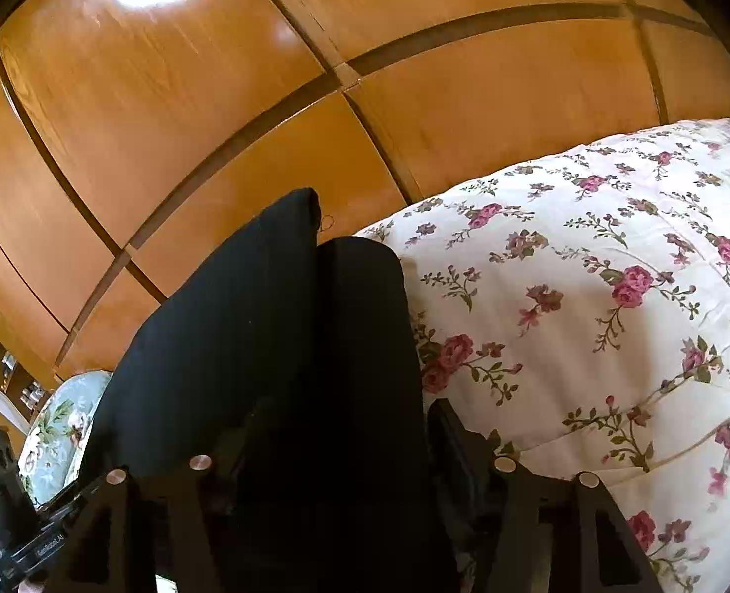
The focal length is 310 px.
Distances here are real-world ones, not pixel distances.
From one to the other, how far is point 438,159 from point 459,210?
0.15 m

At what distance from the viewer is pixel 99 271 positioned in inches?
15.73

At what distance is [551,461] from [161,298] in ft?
1.78

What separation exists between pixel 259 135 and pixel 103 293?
1.436 ft

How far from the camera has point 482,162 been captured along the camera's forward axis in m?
0.32

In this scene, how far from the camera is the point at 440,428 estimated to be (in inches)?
3.85

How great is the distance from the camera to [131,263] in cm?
39.5

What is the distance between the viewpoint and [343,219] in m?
0.36

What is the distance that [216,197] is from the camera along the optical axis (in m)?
0.35

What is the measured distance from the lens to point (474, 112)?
0.28m

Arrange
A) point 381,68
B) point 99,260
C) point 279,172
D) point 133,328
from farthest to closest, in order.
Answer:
point 133,328
point 99,260
point 279,172
point 381,68

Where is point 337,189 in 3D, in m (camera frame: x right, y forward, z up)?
(-0.031, 0.344, 0.127)

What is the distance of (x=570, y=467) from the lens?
77 mm

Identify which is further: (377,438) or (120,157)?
(120,157)

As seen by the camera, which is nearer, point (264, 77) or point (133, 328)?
point (264, 77)

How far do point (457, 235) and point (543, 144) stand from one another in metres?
0.24

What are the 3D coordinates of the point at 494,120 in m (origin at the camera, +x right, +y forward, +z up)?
(0.150, 0.287, 0.206)

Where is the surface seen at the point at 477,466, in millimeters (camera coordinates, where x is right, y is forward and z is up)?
(34, 75, -49)

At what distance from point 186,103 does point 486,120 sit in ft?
1.17

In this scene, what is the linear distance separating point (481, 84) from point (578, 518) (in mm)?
375

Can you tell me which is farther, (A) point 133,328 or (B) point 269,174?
(A) point 133,328

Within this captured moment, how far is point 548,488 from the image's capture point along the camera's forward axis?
2.38 inches

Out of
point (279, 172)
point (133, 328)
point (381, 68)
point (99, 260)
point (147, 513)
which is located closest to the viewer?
point (147, 513)
